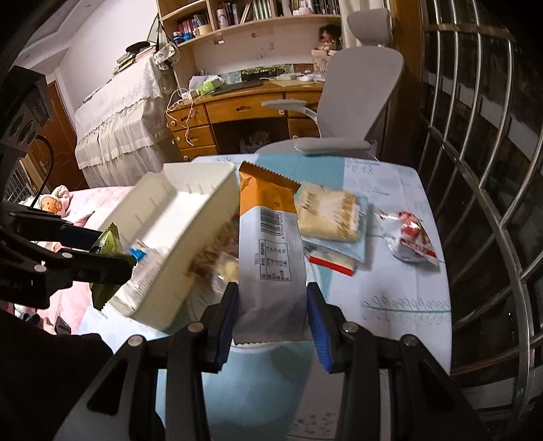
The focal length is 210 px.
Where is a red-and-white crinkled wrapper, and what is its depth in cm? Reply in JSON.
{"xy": [408, 241], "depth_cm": 23.7}
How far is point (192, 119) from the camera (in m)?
1.110
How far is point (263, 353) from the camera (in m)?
0.232
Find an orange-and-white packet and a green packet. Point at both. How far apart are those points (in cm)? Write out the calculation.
Orange-and-white packet: at (272, 267), depth ≈ 10.9 cm
Green packet: at (108, 244), depth ≈ 10.8 cm
Gap across the image ≈ 11.1 cm
Depth gap = 10.9 - 10.8 = 0.1 cm
Total distance = √(gap across the image² + depth gap²) = √(11.1² + 0.1²) = 11.1 cm
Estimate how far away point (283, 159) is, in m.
0.511
